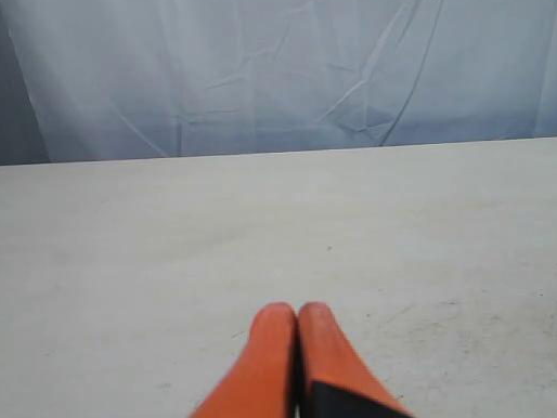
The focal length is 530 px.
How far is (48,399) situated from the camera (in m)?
0.36

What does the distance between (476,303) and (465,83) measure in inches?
15.68

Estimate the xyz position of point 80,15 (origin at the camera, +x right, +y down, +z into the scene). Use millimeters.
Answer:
(-242, -238, 664)

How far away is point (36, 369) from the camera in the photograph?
1.268ft

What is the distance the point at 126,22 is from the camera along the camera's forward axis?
2.192 ft

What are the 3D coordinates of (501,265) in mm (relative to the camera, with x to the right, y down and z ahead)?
(194, 49, 464)

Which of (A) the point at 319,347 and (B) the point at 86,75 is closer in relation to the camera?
(A) the point at 319,347

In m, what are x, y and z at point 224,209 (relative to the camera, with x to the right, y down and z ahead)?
(-0.057, 0.001, 0.571)

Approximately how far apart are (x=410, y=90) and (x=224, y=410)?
69.9 centimetres

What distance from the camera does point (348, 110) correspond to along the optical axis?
73.2 cm

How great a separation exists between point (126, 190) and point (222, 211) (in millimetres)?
130

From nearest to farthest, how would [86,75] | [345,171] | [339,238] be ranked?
[339,238] → [345,171] → [86,75]

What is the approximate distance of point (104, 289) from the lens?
0.46 meters

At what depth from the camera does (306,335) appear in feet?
0.33

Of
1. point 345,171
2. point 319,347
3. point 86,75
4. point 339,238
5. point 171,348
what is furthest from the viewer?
point 86,75

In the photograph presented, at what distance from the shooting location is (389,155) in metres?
0.67

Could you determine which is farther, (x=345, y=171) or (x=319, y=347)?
(x=345, y=171)

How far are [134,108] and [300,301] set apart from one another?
0.41 m

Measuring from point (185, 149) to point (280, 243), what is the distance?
0.30 metres

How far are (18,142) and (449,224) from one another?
0.57m

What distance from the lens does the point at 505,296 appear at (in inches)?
16.88

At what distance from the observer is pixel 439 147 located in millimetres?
688

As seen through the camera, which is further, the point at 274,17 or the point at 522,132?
the point at 522,132
